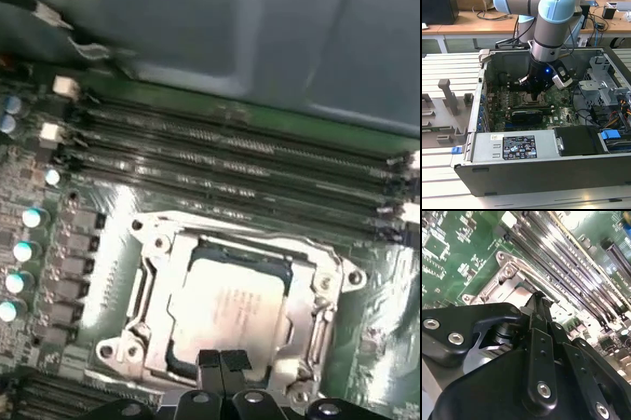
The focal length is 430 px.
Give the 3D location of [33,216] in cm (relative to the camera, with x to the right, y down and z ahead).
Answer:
(-7.7, 0.3, 18.4)

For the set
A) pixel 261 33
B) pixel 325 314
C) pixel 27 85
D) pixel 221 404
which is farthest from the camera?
pixel 27 85

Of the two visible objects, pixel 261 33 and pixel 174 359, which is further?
pixel 174 359

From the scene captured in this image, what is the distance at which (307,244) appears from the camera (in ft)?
0.60

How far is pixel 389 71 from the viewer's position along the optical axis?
137mm

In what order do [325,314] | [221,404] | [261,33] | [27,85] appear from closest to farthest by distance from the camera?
[221,404] → [261,33] → [325,314] → [27,85]

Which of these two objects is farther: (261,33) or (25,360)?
(25,360)

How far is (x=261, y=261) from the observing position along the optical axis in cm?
18.0

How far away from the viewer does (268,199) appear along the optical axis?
185 millimetres

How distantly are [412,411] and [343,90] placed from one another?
13.3 cm

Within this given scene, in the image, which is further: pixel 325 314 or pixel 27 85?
pixel 27 85

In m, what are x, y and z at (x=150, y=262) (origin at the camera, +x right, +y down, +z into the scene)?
(-0.026, 0.023, 0.185)

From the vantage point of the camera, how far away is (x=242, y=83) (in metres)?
0.18

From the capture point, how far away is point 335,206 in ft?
0.60

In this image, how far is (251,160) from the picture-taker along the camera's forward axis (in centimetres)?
18.7

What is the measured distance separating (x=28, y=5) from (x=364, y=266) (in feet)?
0.54

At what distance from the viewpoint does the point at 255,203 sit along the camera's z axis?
0.608ft

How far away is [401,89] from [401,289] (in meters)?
0.08

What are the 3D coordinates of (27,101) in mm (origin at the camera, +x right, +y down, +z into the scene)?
(-86, -51, 196)

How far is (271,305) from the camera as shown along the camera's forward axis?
0.18 m

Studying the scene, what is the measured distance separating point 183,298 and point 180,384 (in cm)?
3.6

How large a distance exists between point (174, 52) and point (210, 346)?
4.67 inches

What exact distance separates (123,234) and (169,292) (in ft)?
0.11
